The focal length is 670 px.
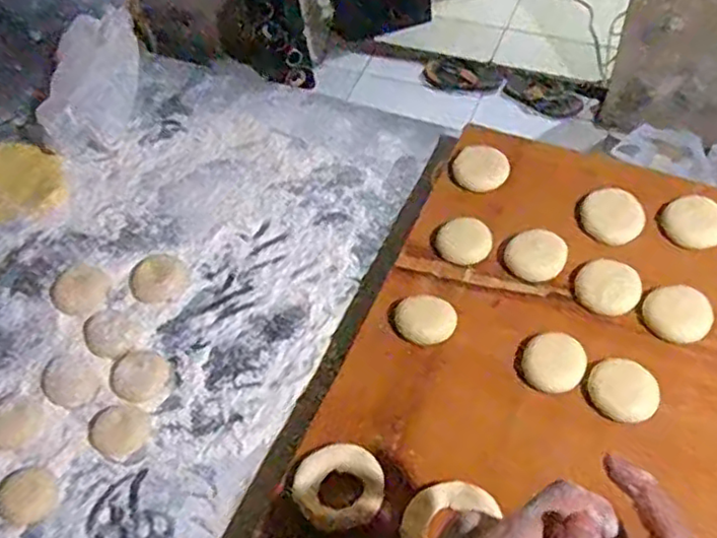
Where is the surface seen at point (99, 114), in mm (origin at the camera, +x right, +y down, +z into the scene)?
(-293, -175, 777)

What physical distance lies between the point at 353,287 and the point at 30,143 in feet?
1.354

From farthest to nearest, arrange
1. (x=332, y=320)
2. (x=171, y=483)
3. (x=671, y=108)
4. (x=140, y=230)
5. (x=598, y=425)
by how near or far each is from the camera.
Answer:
(x=671, y=108), (x=140, y=230), (x=332, y=320), (x=171, y=483), (x=598, y=425)

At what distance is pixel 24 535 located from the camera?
54.2cm

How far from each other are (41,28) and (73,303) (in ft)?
1.911

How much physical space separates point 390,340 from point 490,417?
10.2 centimetres

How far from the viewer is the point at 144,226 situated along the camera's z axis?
27.84 inches

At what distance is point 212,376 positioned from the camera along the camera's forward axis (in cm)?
61.0

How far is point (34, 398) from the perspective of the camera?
609 mm

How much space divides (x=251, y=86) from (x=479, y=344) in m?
0.456

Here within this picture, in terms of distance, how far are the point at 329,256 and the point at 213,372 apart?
15.8cm

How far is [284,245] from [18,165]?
1.058 feet

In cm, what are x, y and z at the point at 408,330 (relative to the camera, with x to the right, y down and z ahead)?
(4.2, 5.1, 56.2)

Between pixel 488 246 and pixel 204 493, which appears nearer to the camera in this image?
pixel 204 493

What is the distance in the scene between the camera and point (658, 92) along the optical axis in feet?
5.763

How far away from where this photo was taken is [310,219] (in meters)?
0.697

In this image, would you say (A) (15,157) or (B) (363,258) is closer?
(B) (363,258)

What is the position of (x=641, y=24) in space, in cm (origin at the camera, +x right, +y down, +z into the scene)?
(71.9, -62.0, 167.5)

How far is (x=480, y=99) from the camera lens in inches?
83.04

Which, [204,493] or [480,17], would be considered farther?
[480,17]

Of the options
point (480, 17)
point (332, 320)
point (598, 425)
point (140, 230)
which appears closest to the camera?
point (598, 425)

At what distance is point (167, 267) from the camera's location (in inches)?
26.60

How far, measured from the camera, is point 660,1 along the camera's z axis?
1.624 meters
